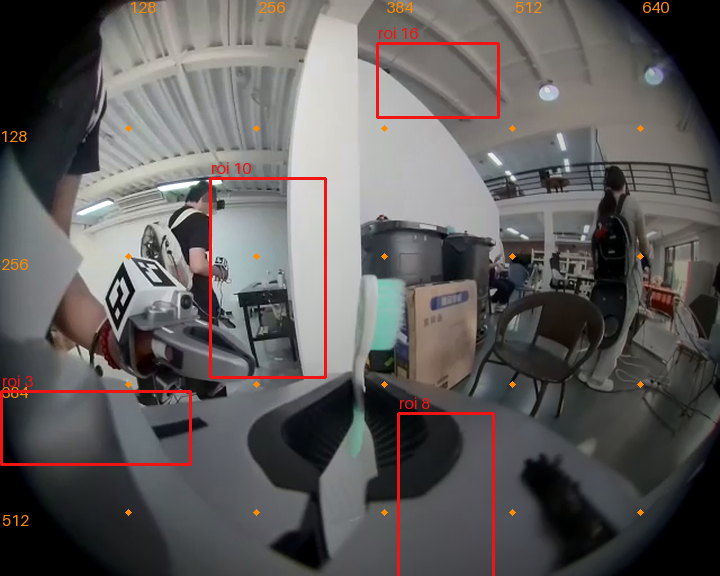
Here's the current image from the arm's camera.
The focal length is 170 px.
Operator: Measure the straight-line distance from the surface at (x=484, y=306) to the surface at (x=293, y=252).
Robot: approximately 178.7 cm
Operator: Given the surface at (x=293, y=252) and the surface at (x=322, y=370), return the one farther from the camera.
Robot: the surface at (x=322, y=370)
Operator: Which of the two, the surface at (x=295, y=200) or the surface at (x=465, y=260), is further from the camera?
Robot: the surface at (x=465, y=260)
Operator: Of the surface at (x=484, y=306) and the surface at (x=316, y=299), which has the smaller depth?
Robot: the surface at (x=316, y=299)
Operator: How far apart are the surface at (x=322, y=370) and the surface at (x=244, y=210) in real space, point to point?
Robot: approximately 410.8 cm
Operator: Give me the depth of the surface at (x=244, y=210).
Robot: approximately 315.3 cm
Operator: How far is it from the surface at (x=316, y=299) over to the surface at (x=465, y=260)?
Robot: approximately 130.3 cm
